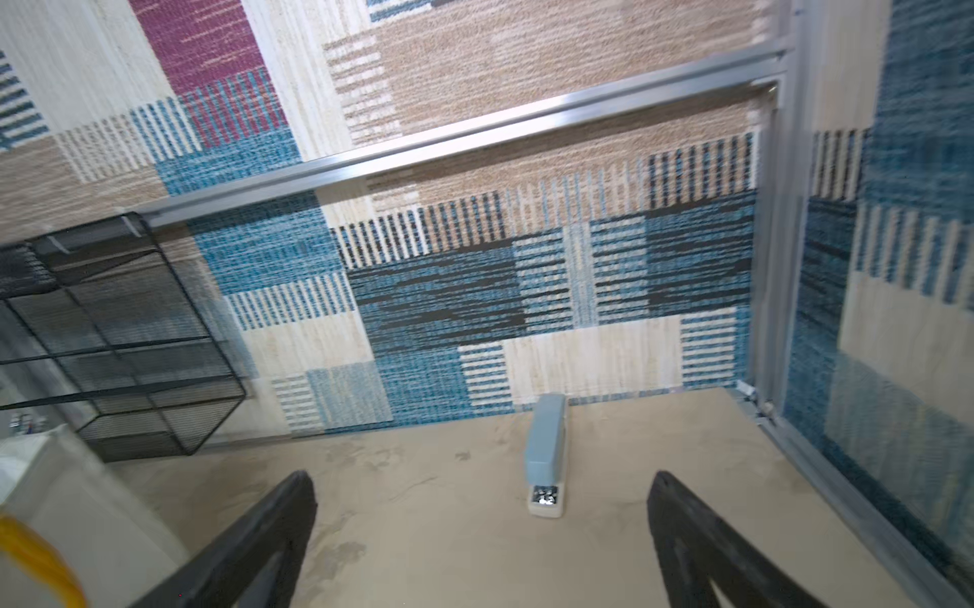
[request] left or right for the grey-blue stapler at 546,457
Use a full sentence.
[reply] In this image, the grey-blue stapler at 546,457 sits on the gripper's right.
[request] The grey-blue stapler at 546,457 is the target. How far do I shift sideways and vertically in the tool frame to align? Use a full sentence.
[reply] In the gripper frame, pointing the fingers straight at the grey-blue stapler at 546,457 calls for a shift of 2.6 in right and 8.3 in down.
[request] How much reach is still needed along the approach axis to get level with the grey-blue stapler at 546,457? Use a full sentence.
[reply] The approach depth from the fingertips to the grey-blue stapler at 546,457 is about 7.5 in.
